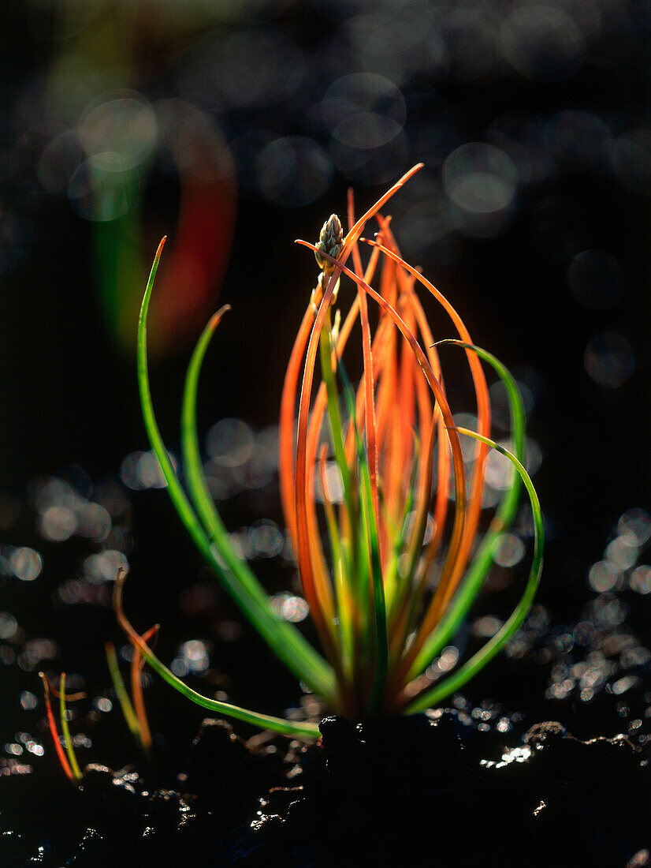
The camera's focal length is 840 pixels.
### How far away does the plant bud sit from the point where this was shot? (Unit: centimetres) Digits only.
8.6

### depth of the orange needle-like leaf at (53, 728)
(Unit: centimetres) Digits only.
9.6

